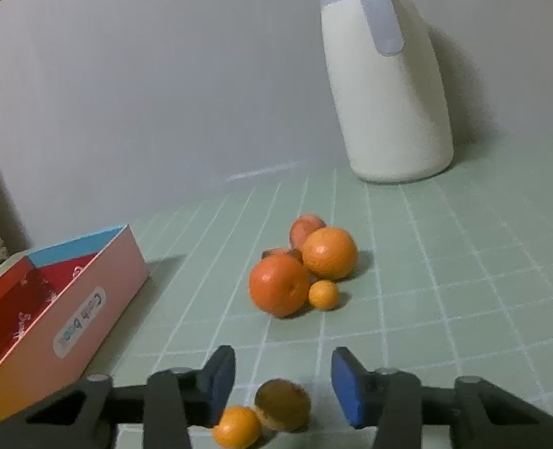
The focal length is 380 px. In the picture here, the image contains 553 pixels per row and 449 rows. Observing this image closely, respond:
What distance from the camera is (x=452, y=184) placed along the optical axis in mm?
366

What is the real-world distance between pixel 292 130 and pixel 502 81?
1.020ft

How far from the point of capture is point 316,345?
0.696 feet

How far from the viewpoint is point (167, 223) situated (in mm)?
505

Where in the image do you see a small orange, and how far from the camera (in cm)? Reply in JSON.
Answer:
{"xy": [237, 428], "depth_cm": 15.1}

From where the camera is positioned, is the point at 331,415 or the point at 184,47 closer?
the point at 331,415

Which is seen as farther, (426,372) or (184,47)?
(184,47)

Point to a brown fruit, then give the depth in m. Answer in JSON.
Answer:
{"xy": [283, 405], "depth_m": 0.151}

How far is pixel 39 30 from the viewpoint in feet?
1.76

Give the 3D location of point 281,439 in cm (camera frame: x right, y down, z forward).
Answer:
(0.2, 9.8, 15.6)

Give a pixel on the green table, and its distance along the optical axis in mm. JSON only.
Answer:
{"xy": [524, 275], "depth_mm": 207}

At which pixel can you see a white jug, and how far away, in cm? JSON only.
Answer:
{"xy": [385, 85], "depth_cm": 35.9}

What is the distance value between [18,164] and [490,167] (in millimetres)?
823

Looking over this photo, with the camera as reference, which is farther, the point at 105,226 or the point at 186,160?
the point at 105,226

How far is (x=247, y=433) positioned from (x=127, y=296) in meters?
0.21

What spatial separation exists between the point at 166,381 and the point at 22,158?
770mm

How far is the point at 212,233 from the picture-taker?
428mm

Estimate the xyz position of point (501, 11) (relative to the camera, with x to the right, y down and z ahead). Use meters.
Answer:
(0.302, -0.302, 0.400)

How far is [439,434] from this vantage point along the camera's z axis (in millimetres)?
123

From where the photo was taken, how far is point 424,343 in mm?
187

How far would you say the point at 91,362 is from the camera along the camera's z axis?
254 mm
